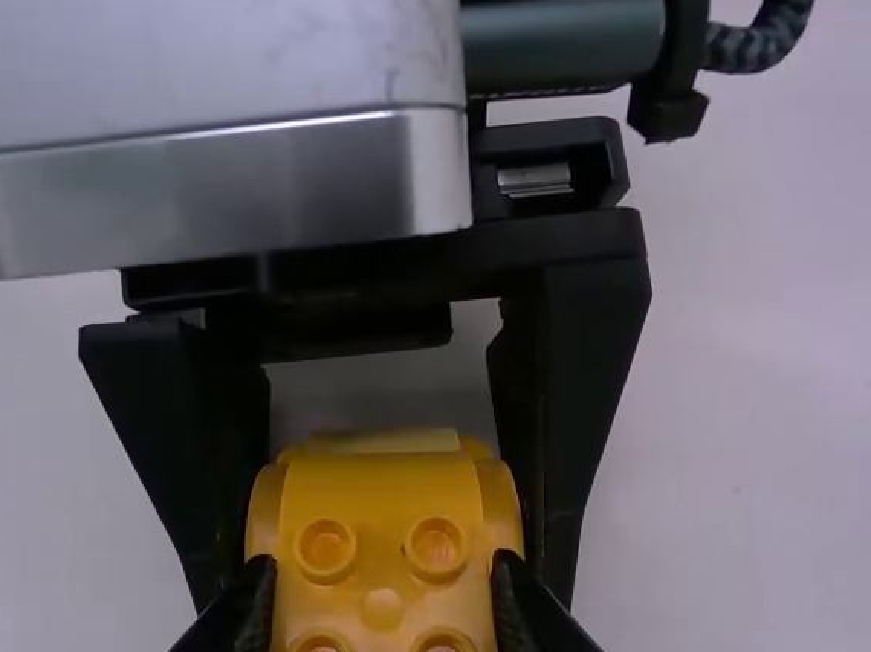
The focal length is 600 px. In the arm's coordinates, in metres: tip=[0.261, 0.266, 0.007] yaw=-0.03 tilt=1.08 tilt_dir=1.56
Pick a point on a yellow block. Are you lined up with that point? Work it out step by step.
Yellow block: at (382, 522)
Where the gripper would land, going straight down: (388, 588)
Error right in the image ≈ 0.000 m
Error up in the image ≈ 0.008 m
Image right, in the arm's axes = (cos(yaw), sin(yaw)) = (cos(-0.03), sin(-0.03)) = (1.000, -0.030)
Image up, in the arm's axes = (-sin(yaw), cos(yaw)) = (0.030, 1.000)
Move = error right × image right + error up × image up = 0.000 × (1.000, -0.030) + 0.008 × (0.030, 1.000) = (0.000, 0.008) m
Target = tip + move = (0.261, 0.266) + (0.000, 0.008) = (0.261, 0.274) m
Length of the move = √(0.000² + 0.008²) = 0.008 m
Lined up (within 0.02 m)? 0.008 < 0.02, so yes
